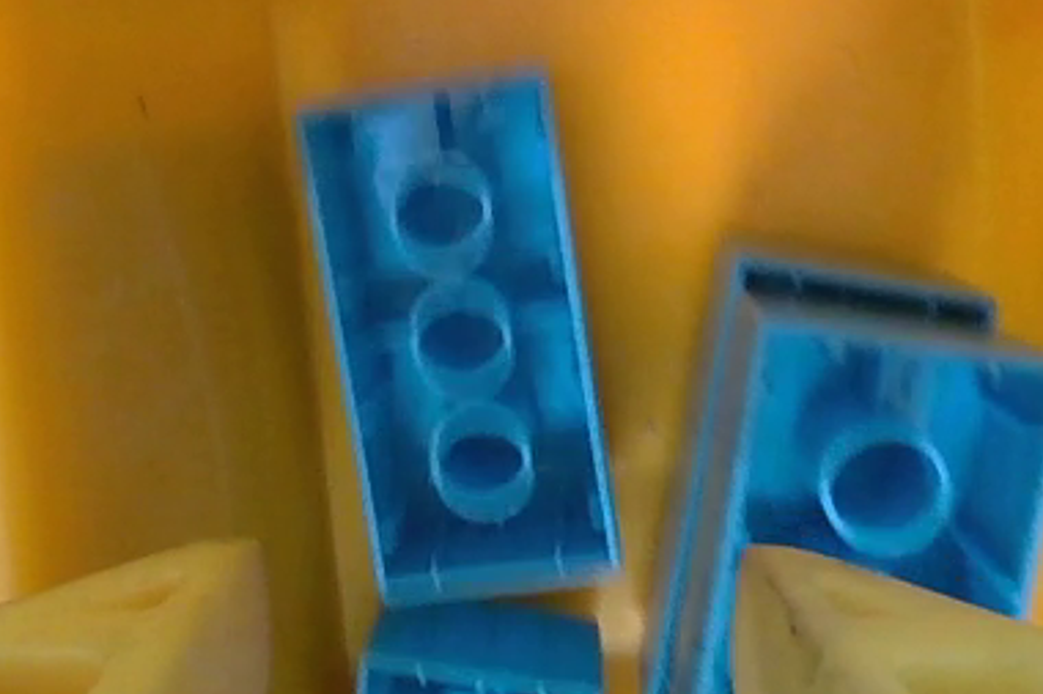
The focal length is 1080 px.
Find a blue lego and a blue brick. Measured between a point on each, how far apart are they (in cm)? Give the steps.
Blue lego: pixel (435, 182), depth: about 12.7 cm
Blue brick: pixel (882, 443), depth: about 11.4 cm
Gap in the image plane: about 5.6 cm
Depth gap = 12.7 - 11.4 = 1.3 cm
Total distance = sqrt(gap in the image plane^2 + depth gap^2) = sqrt(5.6^2 + 1.3^2) = 5.7 cm
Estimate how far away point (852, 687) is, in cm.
6.7
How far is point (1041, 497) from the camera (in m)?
0.11
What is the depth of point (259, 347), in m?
0.14
